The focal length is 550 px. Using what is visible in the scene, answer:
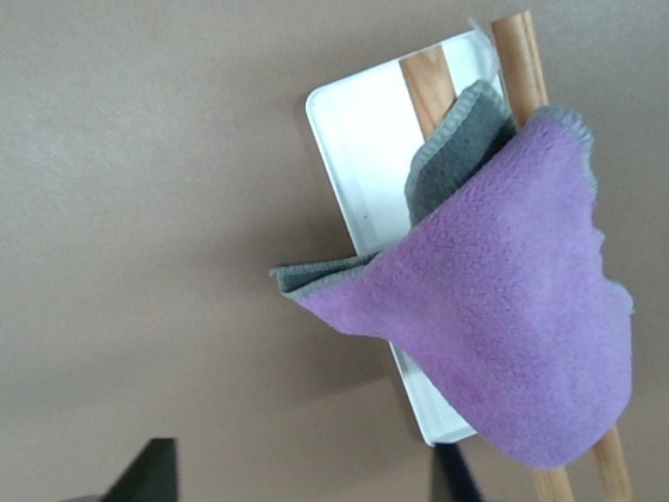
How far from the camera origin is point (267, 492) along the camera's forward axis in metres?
0.363

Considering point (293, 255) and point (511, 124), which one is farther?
point (293, 255)

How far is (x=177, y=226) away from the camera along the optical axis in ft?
1.026

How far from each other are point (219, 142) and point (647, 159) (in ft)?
0.850

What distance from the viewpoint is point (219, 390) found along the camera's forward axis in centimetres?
34.1

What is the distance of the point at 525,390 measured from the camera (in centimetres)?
20.5

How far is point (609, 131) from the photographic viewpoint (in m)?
0.328

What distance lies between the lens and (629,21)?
0.314 m

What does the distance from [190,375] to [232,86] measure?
17.4cm

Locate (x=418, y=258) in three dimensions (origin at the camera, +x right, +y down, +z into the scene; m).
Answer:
(0.030, 0.003, 0.194)

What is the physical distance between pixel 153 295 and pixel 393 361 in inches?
6.09

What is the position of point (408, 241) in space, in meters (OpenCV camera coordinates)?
(0.027, -0.003, 0.196)

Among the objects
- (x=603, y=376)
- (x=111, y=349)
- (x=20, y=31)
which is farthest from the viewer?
(x=111, y=349)

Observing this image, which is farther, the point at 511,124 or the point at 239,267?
the point at 239,267

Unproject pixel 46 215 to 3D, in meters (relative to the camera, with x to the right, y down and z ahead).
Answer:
(-0.160, -0.020, 0.303)

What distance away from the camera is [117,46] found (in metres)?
0.287

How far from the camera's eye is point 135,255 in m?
0.314

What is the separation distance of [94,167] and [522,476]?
0.351m

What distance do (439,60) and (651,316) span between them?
278mm

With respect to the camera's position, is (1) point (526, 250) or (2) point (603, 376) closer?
(1) point (526, 250)

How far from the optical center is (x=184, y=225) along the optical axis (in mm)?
313

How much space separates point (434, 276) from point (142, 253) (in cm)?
18.9

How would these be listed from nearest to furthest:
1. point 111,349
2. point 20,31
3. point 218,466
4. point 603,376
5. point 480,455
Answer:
1. point 603,376
2. point 20,31
3. point 111,349
4. point 218,466
5. point 480,455
